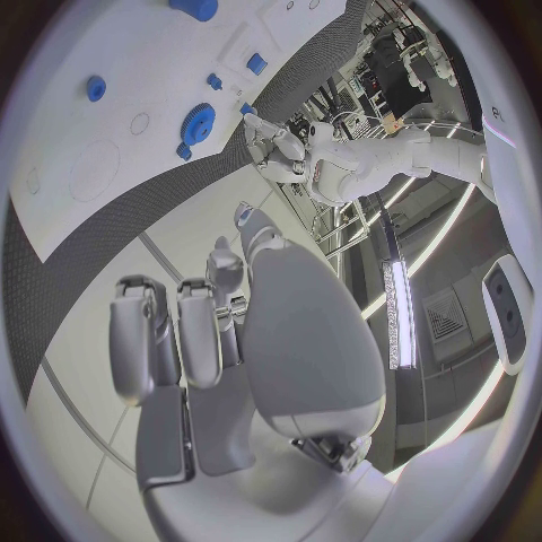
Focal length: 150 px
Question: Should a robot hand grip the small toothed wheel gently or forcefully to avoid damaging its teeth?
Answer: Gently

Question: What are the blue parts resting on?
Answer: A white tabletop

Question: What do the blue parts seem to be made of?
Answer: They seem to be made of plastic.

Question: Is pixel column 379, row 286 nearer the camera than pixel column 216, row 120 is?
Answer: No.

Question: Figure out the depth difference between pixel column 200, row 157 and the closer pixel column 178, row 155
Answer: It's 8.5cm deeper.

Question: How far into the scene is the gear at column 201, row 119, counting from the camera?
Answer: Somewhere near 17.0cm.

